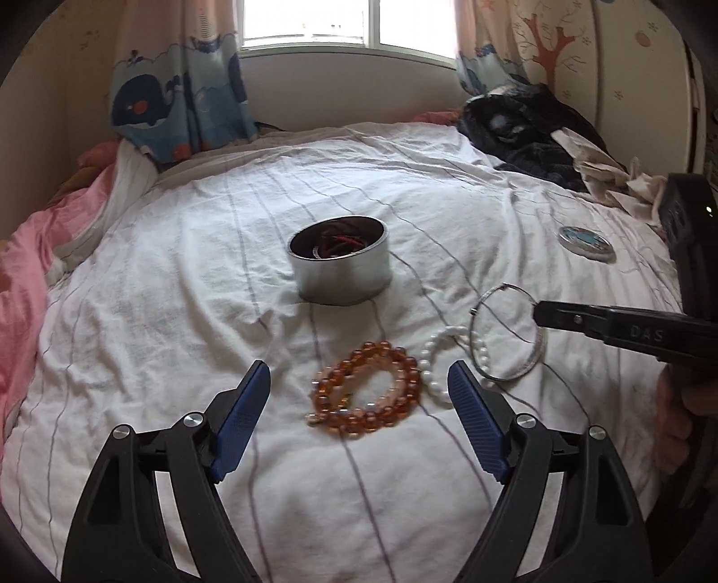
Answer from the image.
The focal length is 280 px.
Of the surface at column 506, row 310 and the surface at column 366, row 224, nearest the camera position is the surface at column 506, row 310.
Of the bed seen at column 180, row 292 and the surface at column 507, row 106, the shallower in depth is the bed seen at column 180, row 292.
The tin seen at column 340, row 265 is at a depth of 22.8 cm.
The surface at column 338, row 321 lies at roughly 22.9 cm from the camera.
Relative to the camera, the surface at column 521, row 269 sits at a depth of 26.9 cm.
